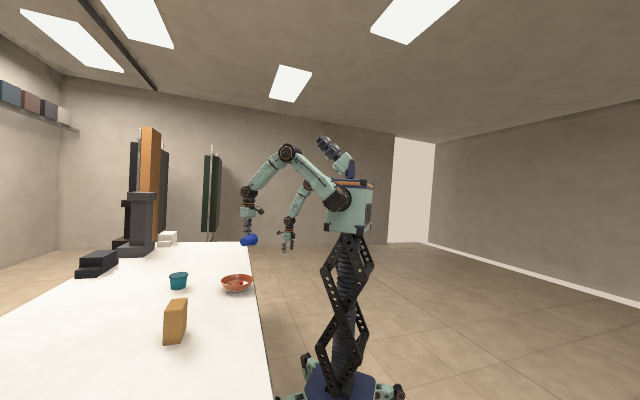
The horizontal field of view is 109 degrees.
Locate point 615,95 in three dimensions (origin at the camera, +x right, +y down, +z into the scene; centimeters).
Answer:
(471.6, -166.8, 366.0)

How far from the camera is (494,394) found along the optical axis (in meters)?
1.679

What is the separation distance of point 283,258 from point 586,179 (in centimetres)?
590.8

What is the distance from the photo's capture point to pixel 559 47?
104.50 inches

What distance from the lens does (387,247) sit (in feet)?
20.987

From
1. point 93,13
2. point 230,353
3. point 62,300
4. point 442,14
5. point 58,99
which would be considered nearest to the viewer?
point 230,353

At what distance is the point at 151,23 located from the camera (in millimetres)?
2626

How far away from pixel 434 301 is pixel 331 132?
14.611ft

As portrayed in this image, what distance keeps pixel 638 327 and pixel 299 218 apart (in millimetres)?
5472

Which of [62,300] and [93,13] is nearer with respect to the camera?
[62,300]

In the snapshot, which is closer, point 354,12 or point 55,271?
point 354,12

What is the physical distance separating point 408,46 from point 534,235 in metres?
4.888

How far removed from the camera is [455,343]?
88.76 inches

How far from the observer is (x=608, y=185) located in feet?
13.058

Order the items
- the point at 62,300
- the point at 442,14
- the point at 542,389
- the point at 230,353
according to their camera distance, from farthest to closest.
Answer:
the point at 442,14 → the point at 542,389 → the point at 62,300 → the point at 230,353

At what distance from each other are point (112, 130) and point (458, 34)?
19.448ft

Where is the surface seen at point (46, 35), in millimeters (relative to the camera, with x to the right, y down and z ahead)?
(-3652, -2196, 3062)

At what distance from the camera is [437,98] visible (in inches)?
164.65

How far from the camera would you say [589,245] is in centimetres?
415.6

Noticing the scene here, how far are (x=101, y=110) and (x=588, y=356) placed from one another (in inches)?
307.00

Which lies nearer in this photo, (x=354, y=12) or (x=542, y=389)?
(x=542, y=389)

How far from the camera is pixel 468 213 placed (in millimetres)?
6349

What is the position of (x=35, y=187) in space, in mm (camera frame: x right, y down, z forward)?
(-4663, -205, 3759)
